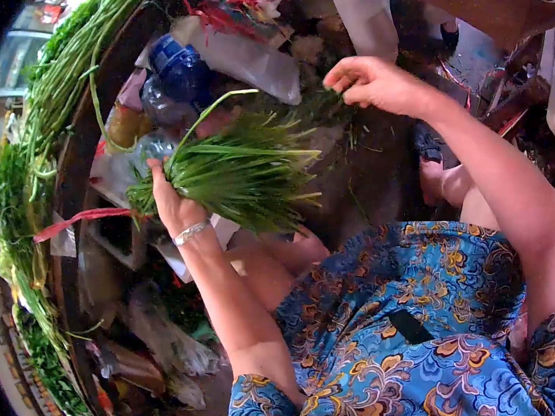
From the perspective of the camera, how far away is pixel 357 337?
324 mm

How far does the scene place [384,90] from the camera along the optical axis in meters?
0.225

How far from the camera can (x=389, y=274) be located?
0.425 metres

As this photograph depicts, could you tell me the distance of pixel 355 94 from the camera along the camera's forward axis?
255mm

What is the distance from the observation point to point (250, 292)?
0.366 meters

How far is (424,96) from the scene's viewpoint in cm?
19.5

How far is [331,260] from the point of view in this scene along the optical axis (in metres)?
0.453
